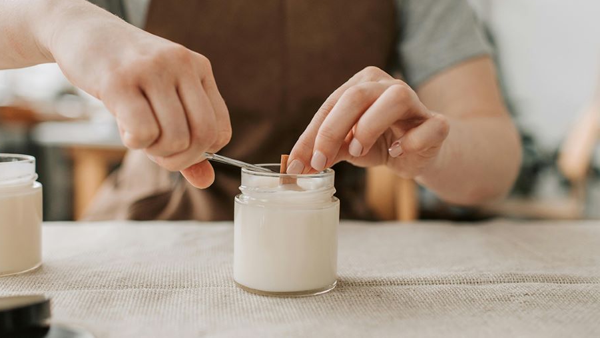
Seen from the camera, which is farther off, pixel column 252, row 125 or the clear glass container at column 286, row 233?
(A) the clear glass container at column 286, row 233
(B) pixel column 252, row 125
(B)
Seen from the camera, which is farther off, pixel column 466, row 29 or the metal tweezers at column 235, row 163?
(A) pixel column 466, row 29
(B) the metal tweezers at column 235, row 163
(A)
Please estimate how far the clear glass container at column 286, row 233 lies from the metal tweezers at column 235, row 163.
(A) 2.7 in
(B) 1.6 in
(A)
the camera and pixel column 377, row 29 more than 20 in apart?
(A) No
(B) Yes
(B)
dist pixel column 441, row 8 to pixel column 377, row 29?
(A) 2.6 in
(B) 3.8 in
(A)
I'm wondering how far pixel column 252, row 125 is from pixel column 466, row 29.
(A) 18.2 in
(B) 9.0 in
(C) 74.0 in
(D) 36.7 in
(B)
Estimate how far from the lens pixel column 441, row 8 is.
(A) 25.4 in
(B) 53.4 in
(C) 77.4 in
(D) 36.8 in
(D)
